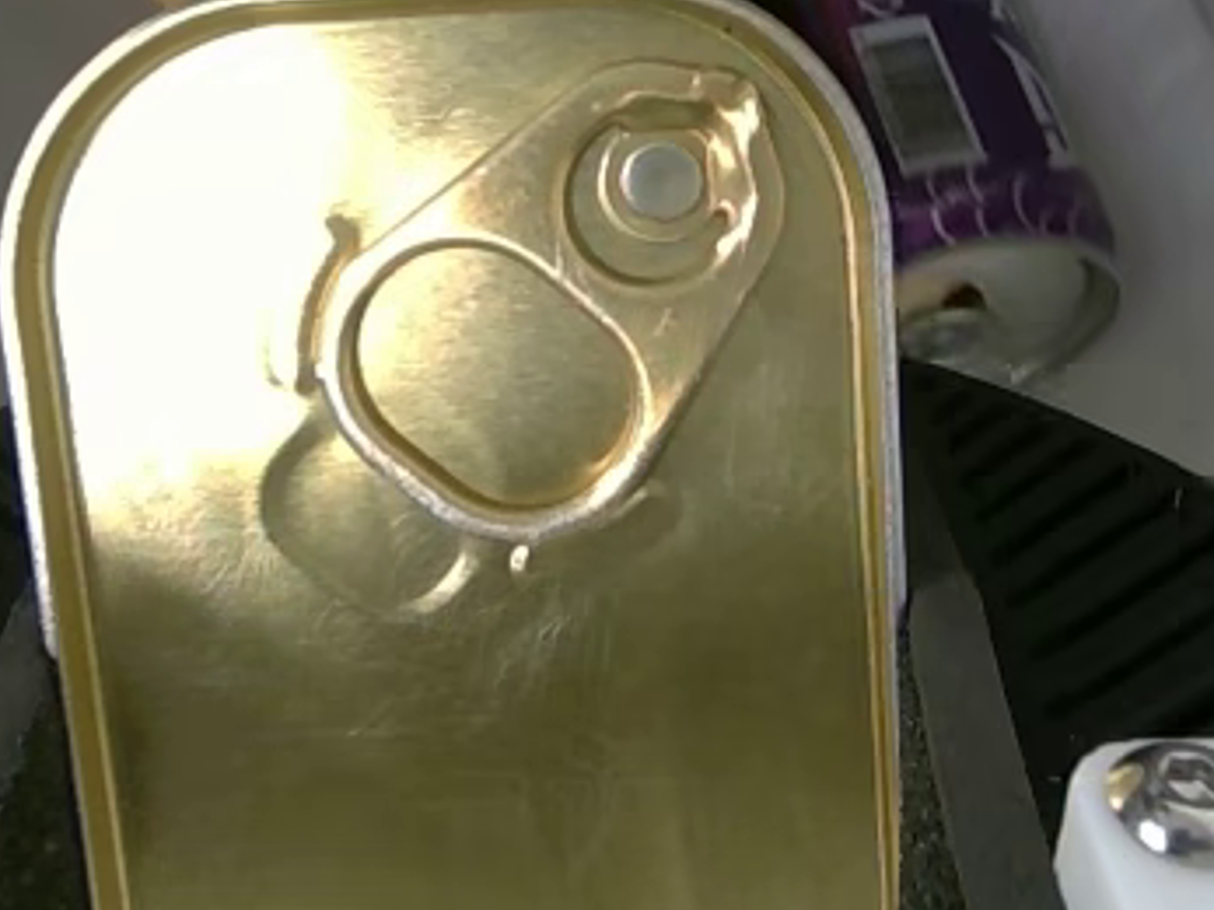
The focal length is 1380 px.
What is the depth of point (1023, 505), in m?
0.093
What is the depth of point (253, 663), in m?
0.085
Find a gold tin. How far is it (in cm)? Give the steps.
Position in the image: (453, 334)
Edges: (45, 578), (894, 554)
Size in pixels = √((894 − 45)² + (578 − 554)²) = 849 px
Actual size ≈ 5.3 cm
Distance from the camera = focal length × actual size ÷ size in pixels = 1380 × 5.3 ÷ 849 = 8.6 cm
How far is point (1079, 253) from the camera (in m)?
0.192
